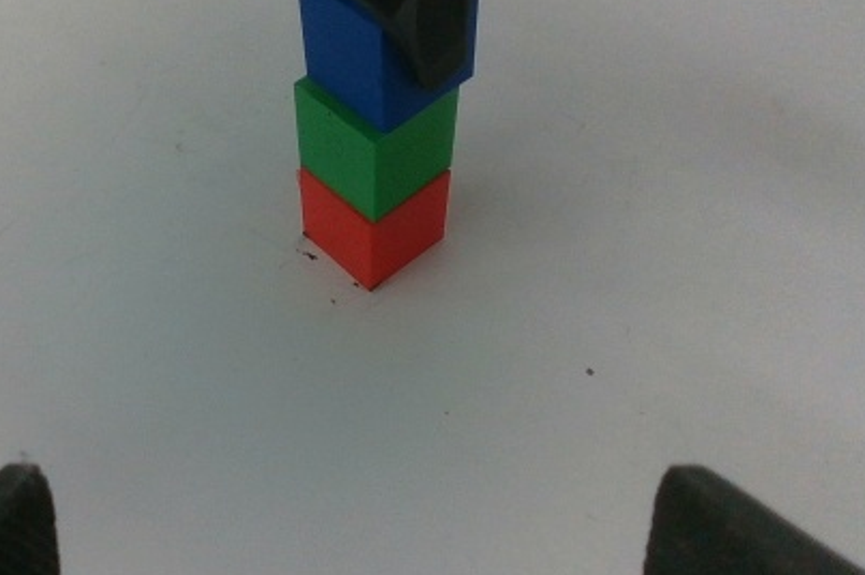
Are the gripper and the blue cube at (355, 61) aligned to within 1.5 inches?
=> Yes
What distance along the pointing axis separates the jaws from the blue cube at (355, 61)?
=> Approx. 27.1 centimeters
